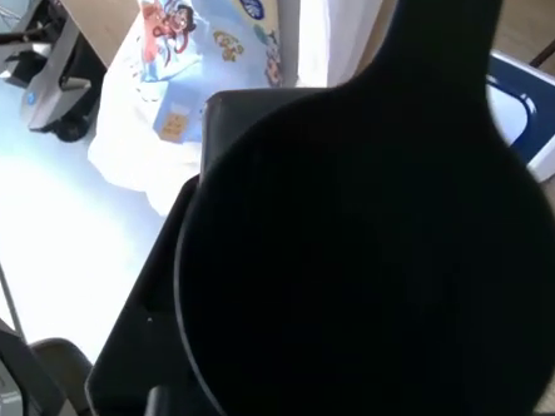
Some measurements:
delta depth point <144, 97> vs point <544, 158> (metres)?
around 0.083 m
Camera distance of point <519, 23> (metres)?
around 0.273 m
So how far is the bag seen at <198, 69> from the scanner seen at <545, 102> (metres)?
around 0.193 m
What's the range from the camera to the scanner seen at <545, 102> (metres)?
around 0.196 m
